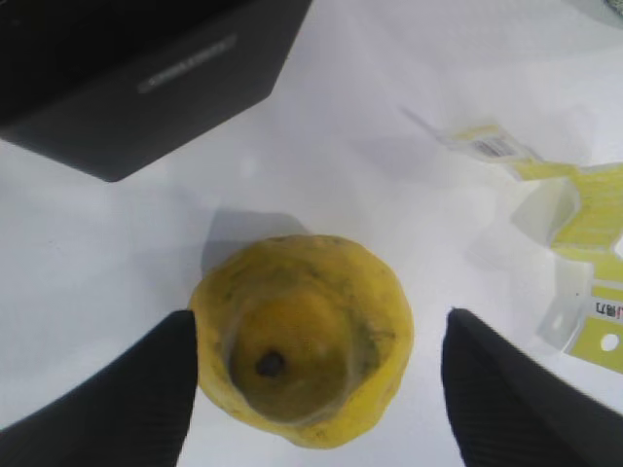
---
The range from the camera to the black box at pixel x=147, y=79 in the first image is 0.097 m.
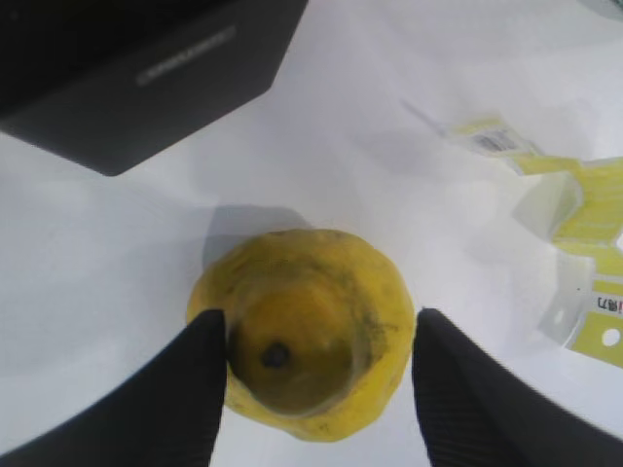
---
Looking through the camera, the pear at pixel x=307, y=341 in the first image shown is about 0.108 m away.
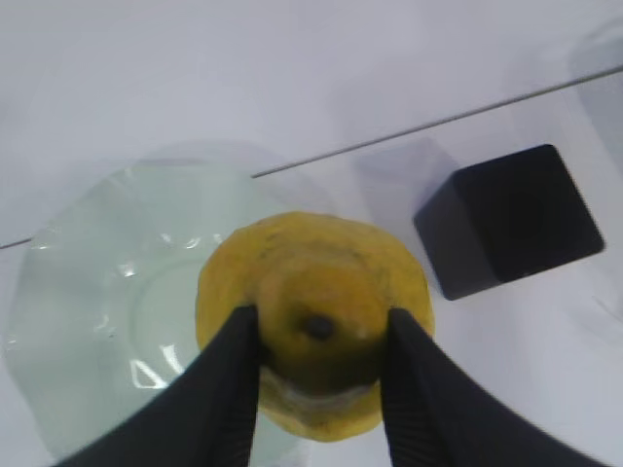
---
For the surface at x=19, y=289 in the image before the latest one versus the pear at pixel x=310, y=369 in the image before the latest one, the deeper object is the surface at x=19, y=289 in the image before the latest one.
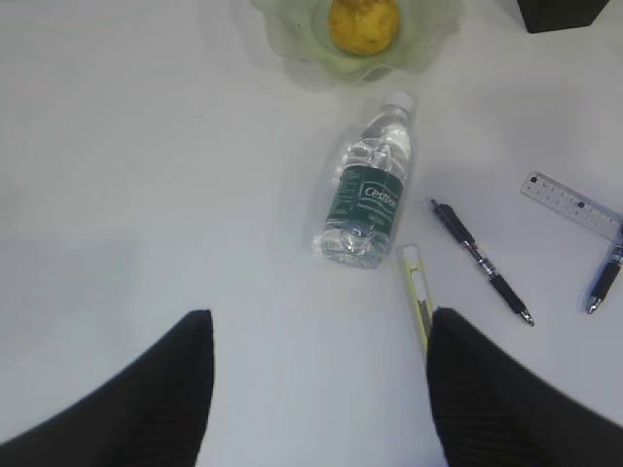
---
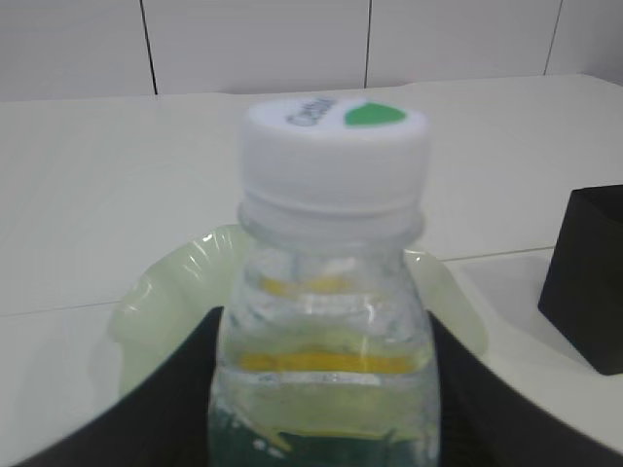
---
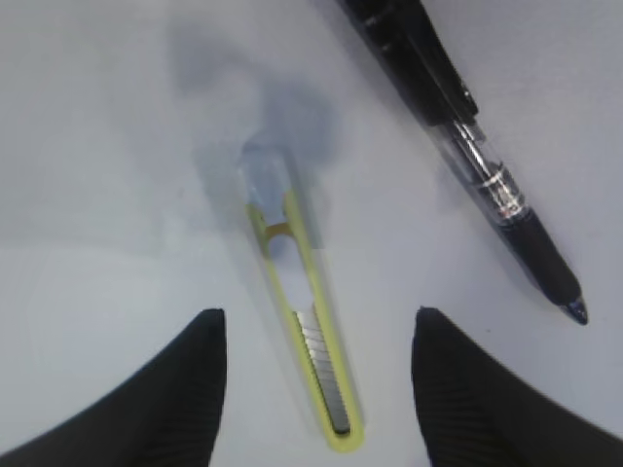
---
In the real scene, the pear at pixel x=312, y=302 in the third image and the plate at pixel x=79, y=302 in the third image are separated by 0.298 m, point to point.
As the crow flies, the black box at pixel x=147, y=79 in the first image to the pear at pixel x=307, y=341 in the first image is 0.065 m.
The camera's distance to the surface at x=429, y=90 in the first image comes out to 0.205 m.
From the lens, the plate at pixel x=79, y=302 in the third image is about 0.347 m away.
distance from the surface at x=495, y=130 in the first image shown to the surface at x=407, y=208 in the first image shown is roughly 0.047 m
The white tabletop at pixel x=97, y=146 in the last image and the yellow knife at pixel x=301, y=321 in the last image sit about 0.086 m from each other.
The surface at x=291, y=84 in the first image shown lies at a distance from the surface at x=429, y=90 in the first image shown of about 0.060 m.
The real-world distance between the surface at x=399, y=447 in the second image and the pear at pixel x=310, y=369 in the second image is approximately 0.120 m.
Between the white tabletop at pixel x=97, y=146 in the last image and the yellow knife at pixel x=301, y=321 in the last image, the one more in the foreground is the white tabletop.
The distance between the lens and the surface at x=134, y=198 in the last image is 0.146 m.
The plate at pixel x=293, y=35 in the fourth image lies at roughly 0.526 m from the camera.
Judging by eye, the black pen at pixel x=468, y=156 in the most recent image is 0.142 m from the camera.
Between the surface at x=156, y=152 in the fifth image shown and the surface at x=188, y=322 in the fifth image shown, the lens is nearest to the surface at x=188, y=322 in the fifth image shown.
